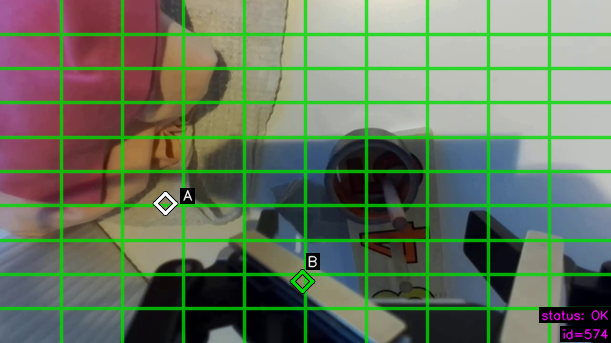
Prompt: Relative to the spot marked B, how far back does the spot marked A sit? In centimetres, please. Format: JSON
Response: {"value_cm": 12.6}

